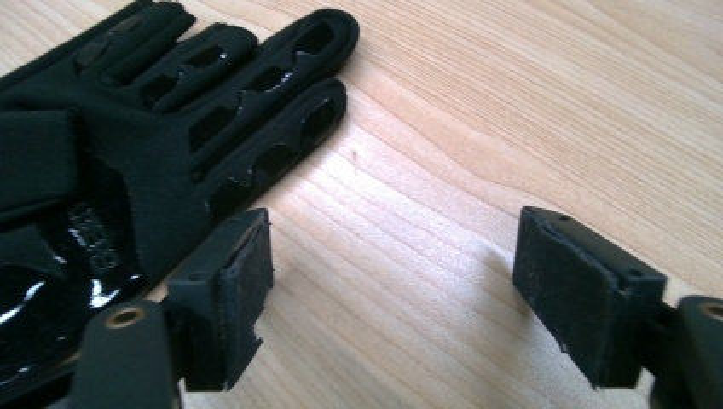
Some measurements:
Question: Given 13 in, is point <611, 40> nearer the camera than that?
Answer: yes

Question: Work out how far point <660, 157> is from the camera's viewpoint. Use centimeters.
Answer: It's 12.7 cm away.

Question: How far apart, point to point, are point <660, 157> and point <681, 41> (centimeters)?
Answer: It comes to 6.6 cm.

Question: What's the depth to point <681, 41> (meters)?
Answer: Around 0.154 m.

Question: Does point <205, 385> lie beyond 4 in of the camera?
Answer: no

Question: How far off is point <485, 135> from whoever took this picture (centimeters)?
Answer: Close to 13.1 cm.

